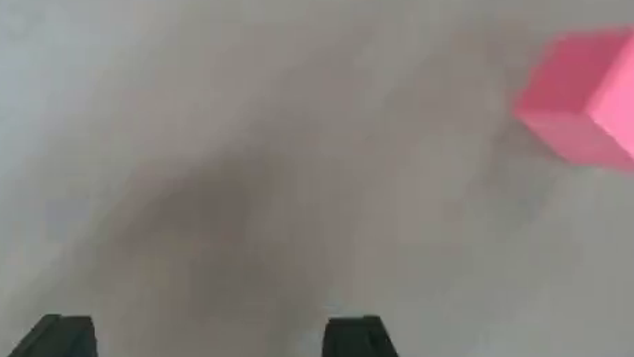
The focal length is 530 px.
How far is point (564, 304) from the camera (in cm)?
37.9
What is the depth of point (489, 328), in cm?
36.2
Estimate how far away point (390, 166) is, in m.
0.324
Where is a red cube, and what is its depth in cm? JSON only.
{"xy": [601, 100], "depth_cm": 28.8}
